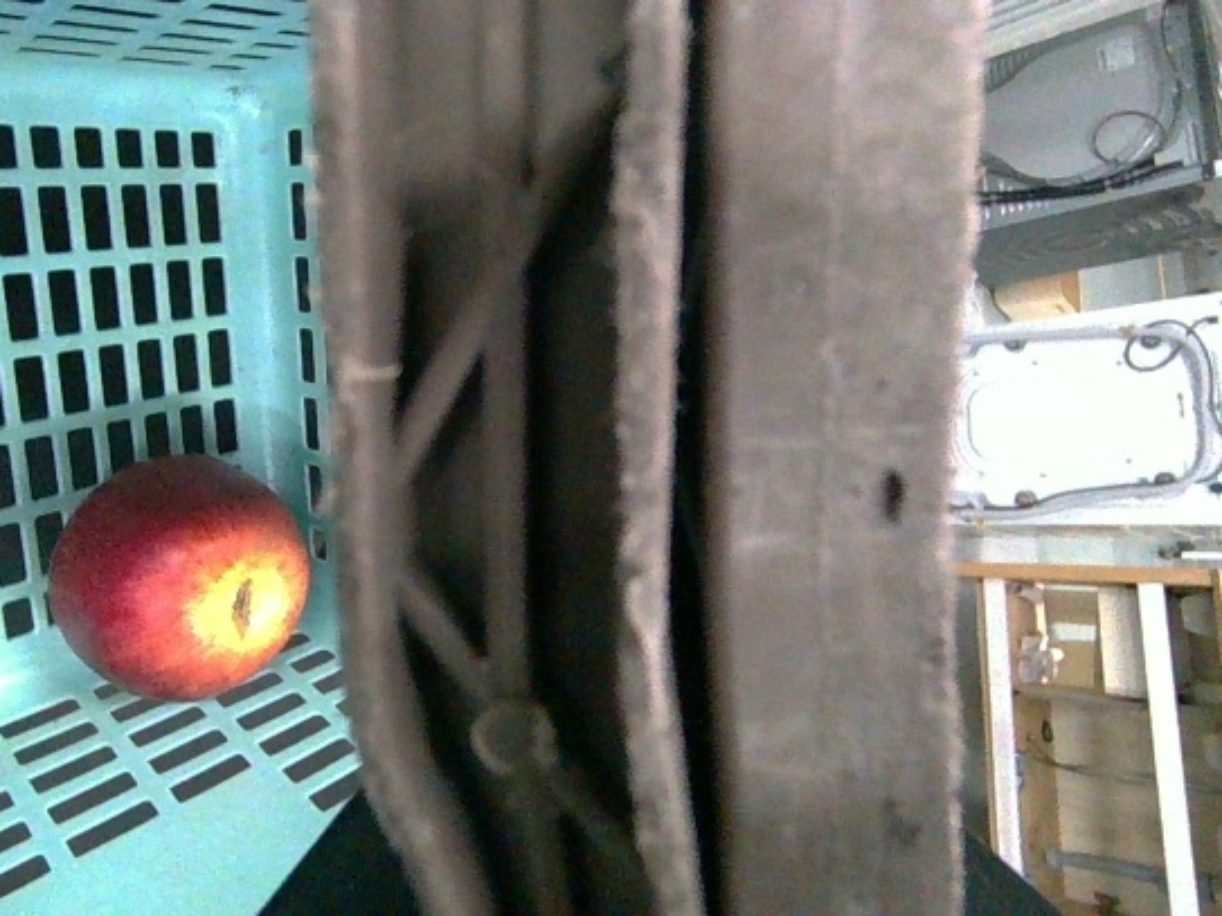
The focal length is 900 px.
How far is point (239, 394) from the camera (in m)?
0.334
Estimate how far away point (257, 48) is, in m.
0.258
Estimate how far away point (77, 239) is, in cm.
28.7
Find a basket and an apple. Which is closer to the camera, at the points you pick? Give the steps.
Basket: at (57, 273), depth ≈ 28.5 cm
Apple: at (183, 566), depth ≈ 25.9 cm
Compare the depths: 25.9 < 28.5
Closer: apple
